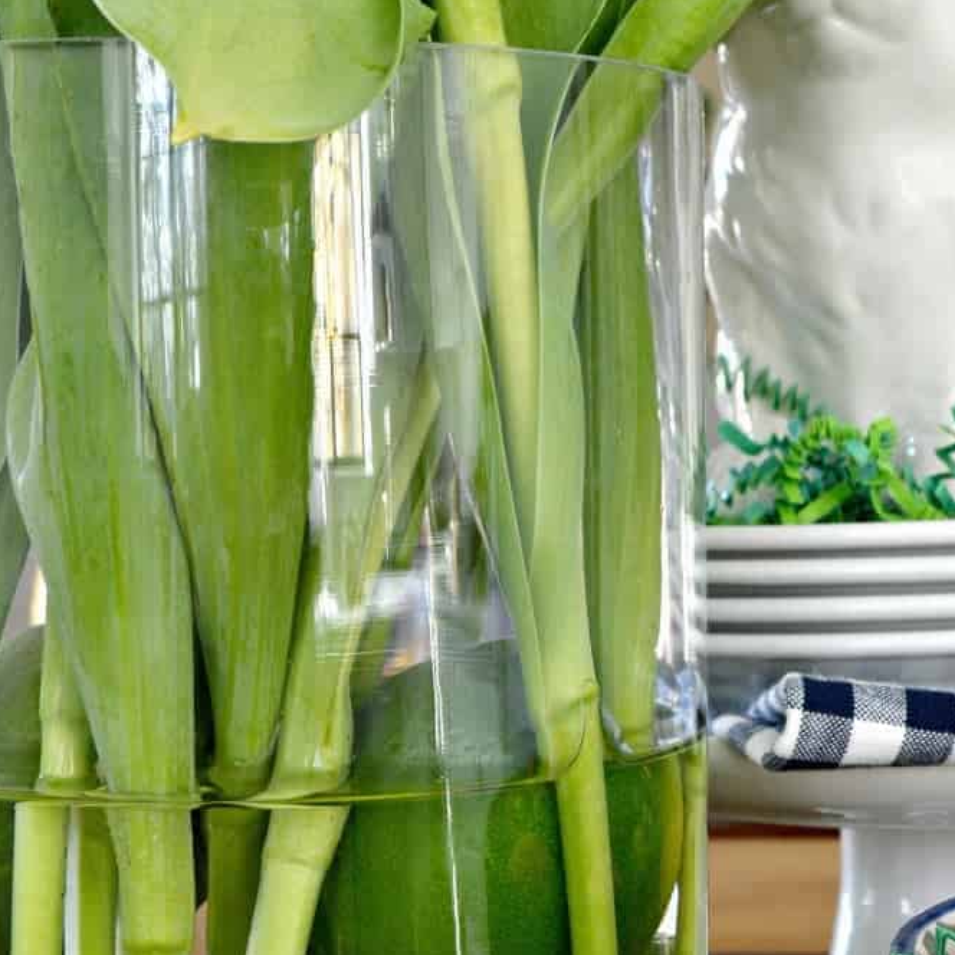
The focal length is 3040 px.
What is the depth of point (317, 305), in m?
0.537
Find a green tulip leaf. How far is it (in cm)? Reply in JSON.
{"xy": [233, 13], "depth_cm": 49.5}
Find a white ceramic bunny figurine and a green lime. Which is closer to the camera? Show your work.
White ceramic bunny figurine: pixel (929, 192), depth ≈ 83.7 cm
Green lime: pixel (482, 866), depth ≈ 56.6 cm
Comparison: 56.6 < 83.7
Answer: green lime
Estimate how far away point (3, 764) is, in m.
0.567
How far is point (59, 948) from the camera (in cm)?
56.3
